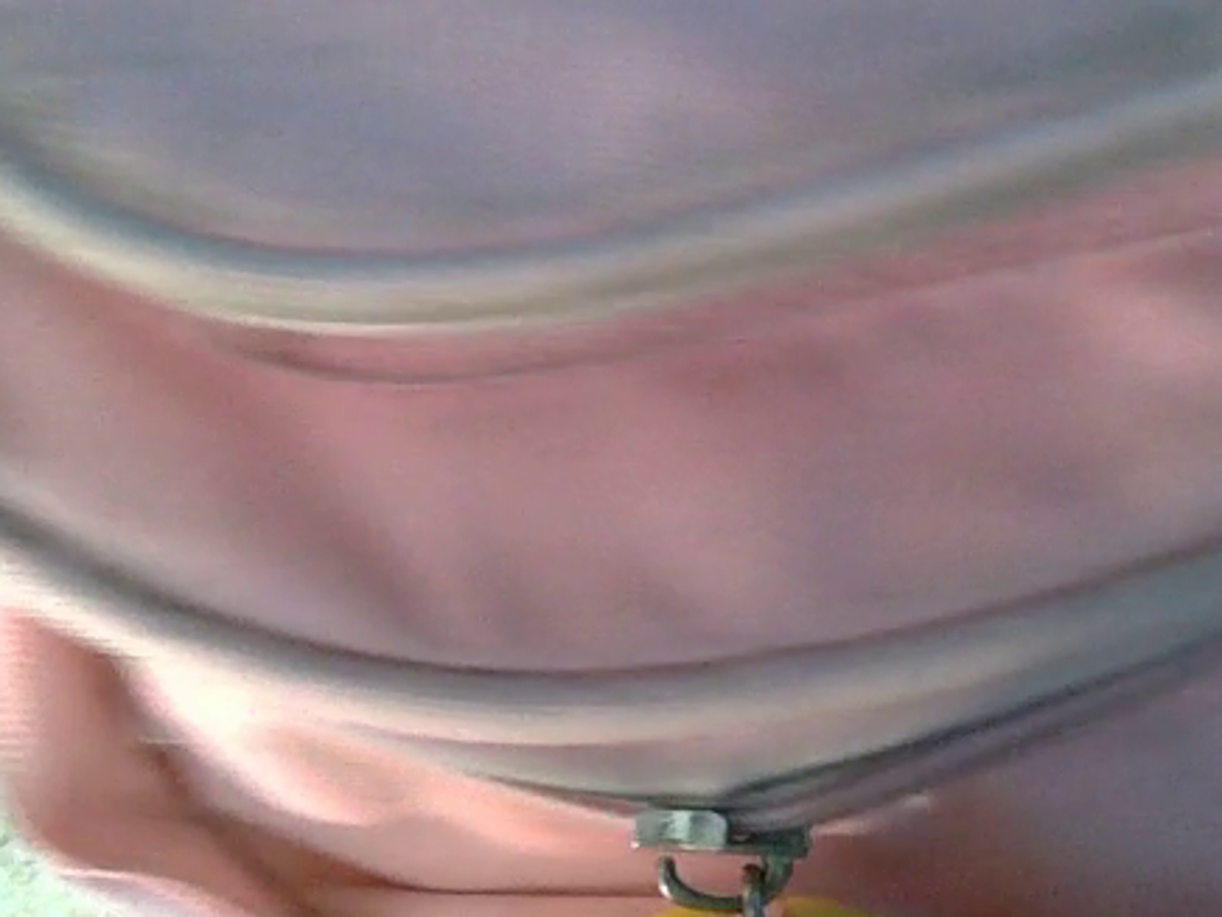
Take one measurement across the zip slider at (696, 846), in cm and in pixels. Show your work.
True span ≈ 1.4 cm
Edge pixels: (637, 818), (783, 888)
Apparent span = sqrt((783 - 637)^2 + (888 - 818)^2) = 162 px
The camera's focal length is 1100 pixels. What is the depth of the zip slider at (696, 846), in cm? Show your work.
Distance from the camera = focal length * true span / apparent span = 1100 * 1.4 / 162 = 9.5 cm
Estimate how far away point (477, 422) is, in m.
0.09
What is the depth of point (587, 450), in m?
0.09
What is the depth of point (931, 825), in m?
0.10
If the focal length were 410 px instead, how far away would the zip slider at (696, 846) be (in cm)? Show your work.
Distance from the camera = focal length * true span / apparent span = 410 * 1.4 / 162 = 3.5 cm
